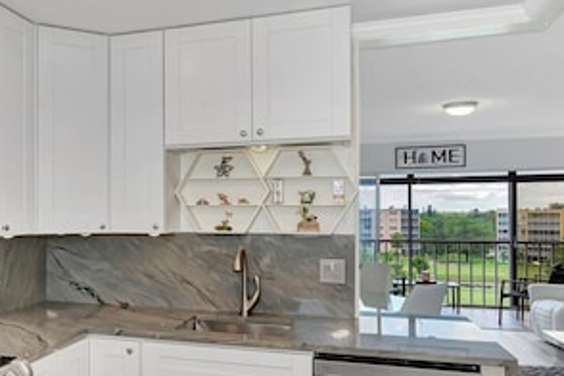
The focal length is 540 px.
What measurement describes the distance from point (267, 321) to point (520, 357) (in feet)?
13.6

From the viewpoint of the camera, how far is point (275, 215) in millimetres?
3063

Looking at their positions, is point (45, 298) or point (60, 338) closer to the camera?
point (60, 338)

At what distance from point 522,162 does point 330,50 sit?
19.8 feet

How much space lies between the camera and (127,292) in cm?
308

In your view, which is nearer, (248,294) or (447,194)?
(248,294)

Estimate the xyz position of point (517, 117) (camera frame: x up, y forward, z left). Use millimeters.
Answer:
(753, 6852, -2508)

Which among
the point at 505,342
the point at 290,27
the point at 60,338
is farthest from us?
the point at 505,342

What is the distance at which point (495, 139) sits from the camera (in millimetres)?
8152

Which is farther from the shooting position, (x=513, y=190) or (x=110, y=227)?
(x=513, y=190)

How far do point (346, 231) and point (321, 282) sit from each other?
305mm

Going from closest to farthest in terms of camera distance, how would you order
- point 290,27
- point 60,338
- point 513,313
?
point 60,338 → point 290,27 → point 513,313

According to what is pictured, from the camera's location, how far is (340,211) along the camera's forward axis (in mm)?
2997

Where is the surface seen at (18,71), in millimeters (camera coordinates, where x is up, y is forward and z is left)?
(567, 2450, 1272)

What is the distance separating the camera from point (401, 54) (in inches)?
161

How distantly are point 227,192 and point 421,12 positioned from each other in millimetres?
1324

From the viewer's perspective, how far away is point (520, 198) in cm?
845

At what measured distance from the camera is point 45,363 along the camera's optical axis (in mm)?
2071

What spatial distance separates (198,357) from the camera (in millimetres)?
2380

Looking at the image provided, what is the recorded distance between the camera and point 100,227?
279 cm

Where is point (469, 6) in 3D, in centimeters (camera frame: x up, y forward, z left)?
(86, 294, -86)

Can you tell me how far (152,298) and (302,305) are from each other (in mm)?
853

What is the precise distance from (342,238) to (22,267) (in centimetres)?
179
